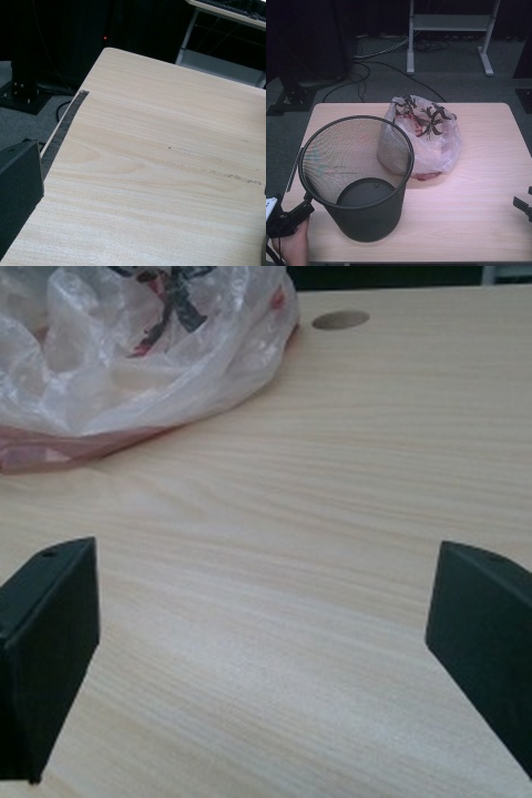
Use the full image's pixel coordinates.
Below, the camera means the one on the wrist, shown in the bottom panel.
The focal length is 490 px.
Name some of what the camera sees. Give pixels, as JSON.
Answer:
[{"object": "bag", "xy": [86, 352]}]

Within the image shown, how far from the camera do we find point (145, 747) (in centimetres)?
15.8

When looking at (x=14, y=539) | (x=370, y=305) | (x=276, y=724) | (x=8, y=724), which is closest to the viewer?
(x=8, y=724)

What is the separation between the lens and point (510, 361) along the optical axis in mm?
330

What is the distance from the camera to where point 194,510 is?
255 millimetres

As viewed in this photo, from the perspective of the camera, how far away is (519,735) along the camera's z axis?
0.262ft

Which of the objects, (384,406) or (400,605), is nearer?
(400,605)

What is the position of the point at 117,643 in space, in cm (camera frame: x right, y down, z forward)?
(-6.0, 4.5, 19.3)

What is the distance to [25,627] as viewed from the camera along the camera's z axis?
0.064m

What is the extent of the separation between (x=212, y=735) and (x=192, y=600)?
0.062m

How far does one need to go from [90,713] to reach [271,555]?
0.325ft

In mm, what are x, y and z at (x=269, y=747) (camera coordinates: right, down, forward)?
(1, 68, 155)

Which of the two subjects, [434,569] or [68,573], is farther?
[434,569]

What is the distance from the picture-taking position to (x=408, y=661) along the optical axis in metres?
0.173

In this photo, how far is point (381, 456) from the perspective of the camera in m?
0.269

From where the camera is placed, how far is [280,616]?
0.195 m

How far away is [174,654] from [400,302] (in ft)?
1.281

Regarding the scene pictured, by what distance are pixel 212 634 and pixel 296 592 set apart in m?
0.038
